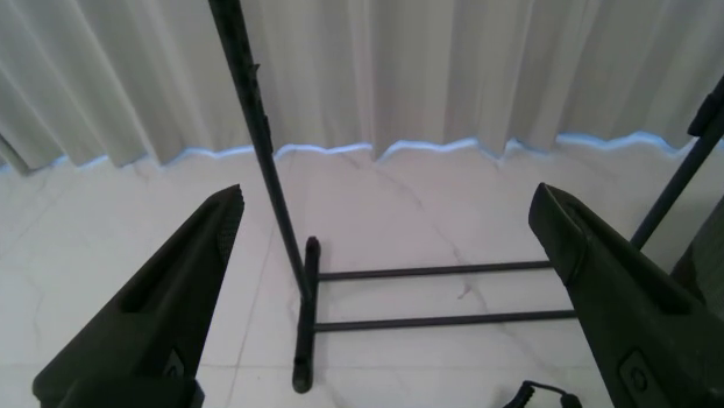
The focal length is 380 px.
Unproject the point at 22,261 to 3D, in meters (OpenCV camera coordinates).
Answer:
(-1.008, 0.171, 1.089)

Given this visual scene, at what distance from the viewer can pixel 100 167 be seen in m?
1.391

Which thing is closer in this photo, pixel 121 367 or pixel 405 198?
pixel 121 367

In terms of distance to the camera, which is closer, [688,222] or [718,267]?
[718,267]

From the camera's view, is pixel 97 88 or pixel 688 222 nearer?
pixel 688 222

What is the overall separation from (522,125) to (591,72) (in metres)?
0.246

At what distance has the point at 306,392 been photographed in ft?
2.551

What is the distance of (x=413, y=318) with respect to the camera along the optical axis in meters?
0.885

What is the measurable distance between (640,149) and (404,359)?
112.8 centimetres

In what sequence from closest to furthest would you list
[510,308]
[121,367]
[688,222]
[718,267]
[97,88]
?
[121,367] → [718,267] → [510,308] → [688,222] → [97,88]

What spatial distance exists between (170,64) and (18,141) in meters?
0.667

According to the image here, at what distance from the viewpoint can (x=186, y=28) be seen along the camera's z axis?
3.600 ft

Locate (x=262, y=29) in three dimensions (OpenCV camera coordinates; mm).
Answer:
(-297, -519, 1116)

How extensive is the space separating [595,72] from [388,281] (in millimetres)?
914

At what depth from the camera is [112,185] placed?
1316mm

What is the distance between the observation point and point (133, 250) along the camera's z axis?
1099 millimetres

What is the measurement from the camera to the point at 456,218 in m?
1.110

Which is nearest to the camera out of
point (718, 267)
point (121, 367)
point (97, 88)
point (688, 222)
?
point (121, 367)

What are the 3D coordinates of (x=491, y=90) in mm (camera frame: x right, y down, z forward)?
(417, -365, 1215)

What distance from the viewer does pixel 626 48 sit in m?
1.113

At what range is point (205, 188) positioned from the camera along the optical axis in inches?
49.82

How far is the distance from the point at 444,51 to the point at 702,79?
78.8 cm

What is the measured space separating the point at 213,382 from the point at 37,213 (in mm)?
947
